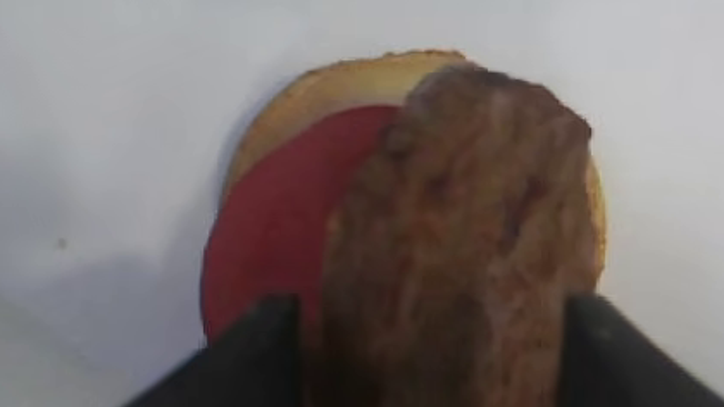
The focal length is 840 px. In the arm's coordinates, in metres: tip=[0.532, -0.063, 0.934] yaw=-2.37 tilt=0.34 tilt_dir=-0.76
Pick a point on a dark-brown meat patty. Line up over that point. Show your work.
Dark-brown meat patty: pixel (450, 314)
Where the gripper would land: (434, 357)
Gap right in the image ≈ 0.003 m
Gap up in the image ≈ 0.007 m
Image right, in the arm's axes = (cos(yaw), sin(yaw)) = (cos(-2.37), sin(-2.37)) = (-0.717, -0.697)
Image up, in the arm's axes = (-sin(yaw), cos(yaw)) = (0.697, -0.717)
Move = gap right · image right + gap up · image up = 0.003 · (-0.717, -0.697) + 0.007 · (0.697, -0.717) = (0.003, -0.007) m
Goal = tip + move = (0.532, -0.063) + (0.003, -0.007) = (0.535, -0.070) m
Length of the move = √(0.003² + (-0.007)²) = 0.008 m
Lined up before the move (within 0.02 m)? 0.008 < 0.02, so yes
